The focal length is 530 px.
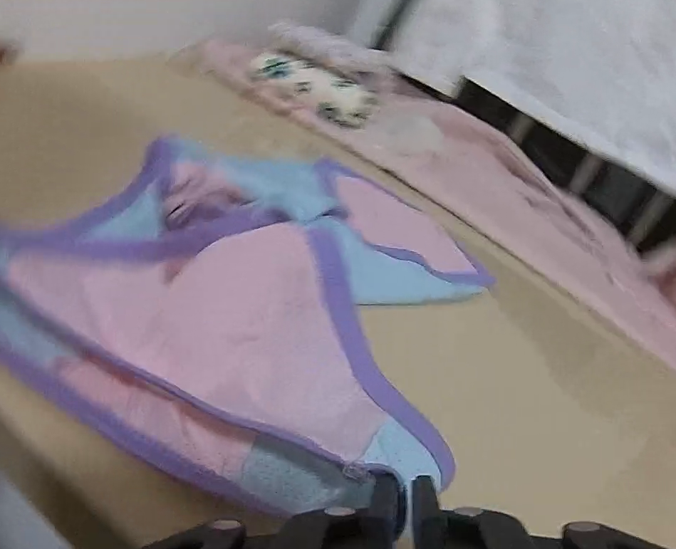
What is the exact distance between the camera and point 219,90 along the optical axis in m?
0.597

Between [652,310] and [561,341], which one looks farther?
[652,310]

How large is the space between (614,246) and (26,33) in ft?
2.748

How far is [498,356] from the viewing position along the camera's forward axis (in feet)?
1.172

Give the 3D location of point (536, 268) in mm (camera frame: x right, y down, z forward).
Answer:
(215, -11, 557)

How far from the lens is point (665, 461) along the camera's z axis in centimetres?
34.2

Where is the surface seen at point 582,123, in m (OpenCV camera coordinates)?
(0.363, -0.245, 0.740)

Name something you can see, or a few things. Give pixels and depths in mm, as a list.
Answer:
- beige table (551, 376): 371 mm

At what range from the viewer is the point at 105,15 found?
50.4 centimetres

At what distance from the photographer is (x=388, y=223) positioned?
1.459 ft

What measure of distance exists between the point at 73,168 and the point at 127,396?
0.205 metres

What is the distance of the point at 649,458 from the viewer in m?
0.333

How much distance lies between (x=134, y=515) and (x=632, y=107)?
820 millimetres

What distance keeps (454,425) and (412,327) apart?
0.274ft

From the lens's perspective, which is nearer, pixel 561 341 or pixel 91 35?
pixel 561 341

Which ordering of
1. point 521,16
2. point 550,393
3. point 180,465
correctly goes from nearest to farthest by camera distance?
point 180,465 < point 550,393 < point 521,16

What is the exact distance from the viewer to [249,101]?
605 millimetres

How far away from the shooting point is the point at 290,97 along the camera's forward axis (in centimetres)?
61.5
